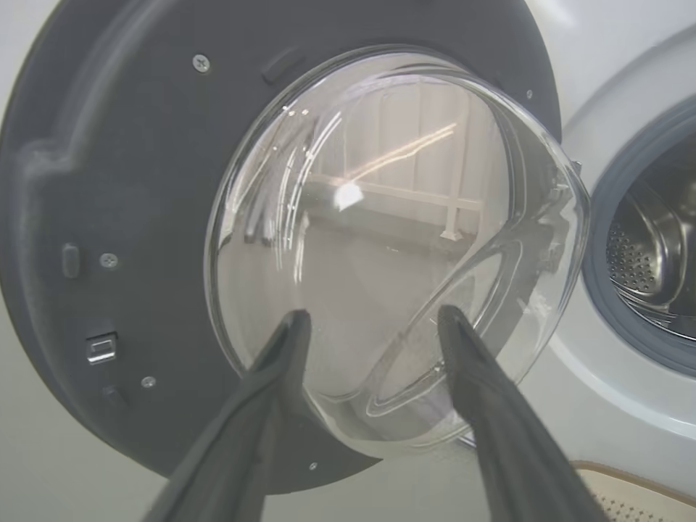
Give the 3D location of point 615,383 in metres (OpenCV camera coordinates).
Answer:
(0.367, 0.169, 0.444)

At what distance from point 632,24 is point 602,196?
0.174m

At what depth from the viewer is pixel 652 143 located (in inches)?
13.91

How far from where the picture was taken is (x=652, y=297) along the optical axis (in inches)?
25.16

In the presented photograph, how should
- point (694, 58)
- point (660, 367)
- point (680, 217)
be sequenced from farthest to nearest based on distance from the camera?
point (680, 217) → point (660, 367) → point (694, 58)

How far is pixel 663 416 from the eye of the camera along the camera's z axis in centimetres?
41.4

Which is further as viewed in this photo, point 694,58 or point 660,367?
point 660,367

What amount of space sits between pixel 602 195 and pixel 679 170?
13.37 inches

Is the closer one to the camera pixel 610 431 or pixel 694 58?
pixel 694 58

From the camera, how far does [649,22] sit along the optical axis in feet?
1.048

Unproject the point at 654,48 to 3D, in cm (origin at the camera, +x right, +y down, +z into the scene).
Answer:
(30.5, -21.5, 32.7)

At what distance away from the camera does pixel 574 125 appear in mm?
394

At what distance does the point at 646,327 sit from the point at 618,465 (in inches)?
8.49

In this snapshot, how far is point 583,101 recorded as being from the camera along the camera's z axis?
372mm

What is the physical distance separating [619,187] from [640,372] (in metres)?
0.247

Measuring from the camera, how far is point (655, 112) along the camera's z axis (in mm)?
346

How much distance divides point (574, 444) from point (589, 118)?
458mm

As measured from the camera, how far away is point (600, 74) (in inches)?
13.96

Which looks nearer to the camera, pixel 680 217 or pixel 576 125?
pixel 576 125

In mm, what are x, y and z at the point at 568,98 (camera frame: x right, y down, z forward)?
(243, -180, 376)

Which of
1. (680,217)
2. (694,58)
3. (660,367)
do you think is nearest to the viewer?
(694,58)

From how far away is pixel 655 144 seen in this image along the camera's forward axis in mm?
351

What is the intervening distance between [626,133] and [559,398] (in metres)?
0.365
